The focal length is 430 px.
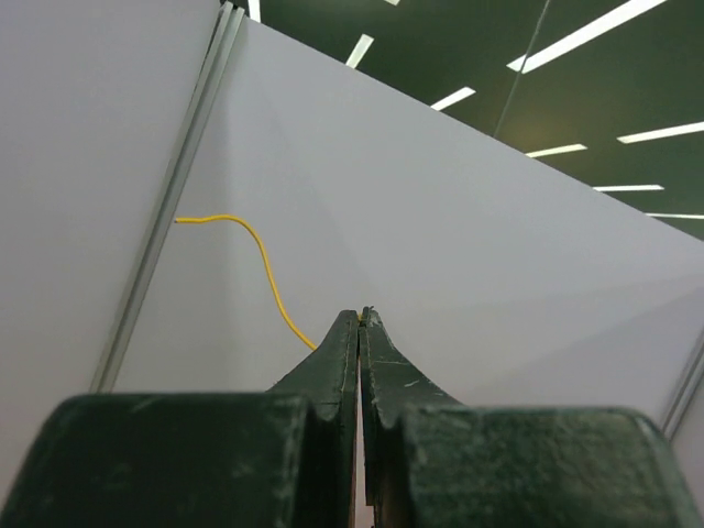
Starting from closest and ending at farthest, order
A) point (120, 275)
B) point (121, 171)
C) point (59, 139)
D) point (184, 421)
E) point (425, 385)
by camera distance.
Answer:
point (184, 421)
point (425, 385)
point (59, 139)
point (121, 171)
point (120, 275)

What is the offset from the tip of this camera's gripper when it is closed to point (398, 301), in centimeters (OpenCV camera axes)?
(8.0, 5.4, 70.2)

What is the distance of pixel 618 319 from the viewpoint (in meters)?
0.933

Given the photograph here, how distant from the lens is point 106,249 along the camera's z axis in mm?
663

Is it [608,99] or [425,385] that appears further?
[608,99]

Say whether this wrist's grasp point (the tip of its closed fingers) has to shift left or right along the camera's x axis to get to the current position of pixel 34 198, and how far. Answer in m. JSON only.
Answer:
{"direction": "left", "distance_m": 0.387}

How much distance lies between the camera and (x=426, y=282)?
852mm

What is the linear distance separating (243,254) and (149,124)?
0.263m

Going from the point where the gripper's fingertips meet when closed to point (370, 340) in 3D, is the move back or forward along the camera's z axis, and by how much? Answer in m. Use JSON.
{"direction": "back", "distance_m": 0.037}

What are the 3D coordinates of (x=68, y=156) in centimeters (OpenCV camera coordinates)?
(-36.5, -13.6, 53.7)

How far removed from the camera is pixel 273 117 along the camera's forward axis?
75.3 cm

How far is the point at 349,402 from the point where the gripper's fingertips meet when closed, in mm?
74

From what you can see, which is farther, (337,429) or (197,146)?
(197,146)

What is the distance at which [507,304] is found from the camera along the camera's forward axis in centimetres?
88.6

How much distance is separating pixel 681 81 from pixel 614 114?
1.158ft

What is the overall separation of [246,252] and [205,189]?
0.133 meters

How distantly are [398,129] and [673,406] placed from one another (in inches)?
35.61

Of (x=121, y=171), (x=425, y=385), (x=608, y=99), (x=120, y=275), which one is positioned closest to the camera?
(x=425, y=385)

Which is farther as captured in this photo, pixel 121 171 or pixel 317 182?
pixel 317 182

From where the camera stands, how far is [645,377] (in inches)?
38.29

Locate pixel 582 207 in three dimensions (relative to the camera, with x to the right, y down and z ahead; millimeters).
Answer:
(457, -117, 868)

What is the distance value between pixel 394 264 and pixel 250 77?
0.423 metres

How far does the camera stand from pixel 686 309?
3.131 ft

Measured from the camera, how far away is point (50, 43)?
1.532 ft

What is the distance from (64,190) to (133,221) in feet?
0.540

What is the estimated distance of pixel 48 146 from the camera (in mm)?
505

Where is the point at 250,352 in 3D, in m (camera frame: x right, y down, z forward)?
(-0.207, 0.169, 0.826)
